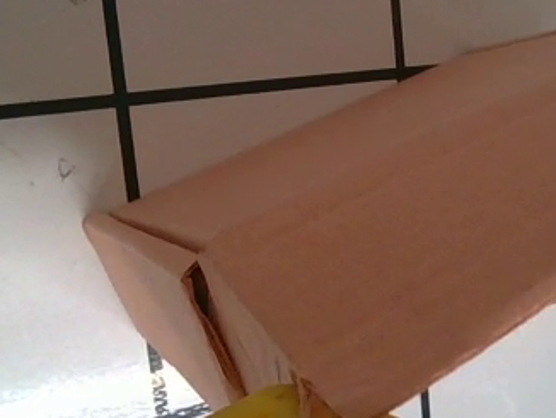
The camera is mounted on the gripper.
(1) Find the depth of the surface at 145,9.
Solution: Close to 7.7 inches.
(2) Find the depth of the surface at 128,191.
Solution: Close to 7.9 inches.
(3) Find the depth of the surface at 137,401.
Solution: Close to 8.2 inches.
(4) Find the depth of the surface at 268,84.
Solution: Close to 8.5 inches.
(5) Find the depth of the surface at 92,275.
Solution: Close to 7.8 inches.
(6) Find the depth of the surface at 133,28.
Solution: Close to 7.7 inches.
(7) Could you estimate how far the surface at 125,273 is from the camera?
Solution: About 6.6 inches.
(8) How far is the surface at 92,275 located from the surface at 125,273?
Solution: Straight line: 1.4 inches.
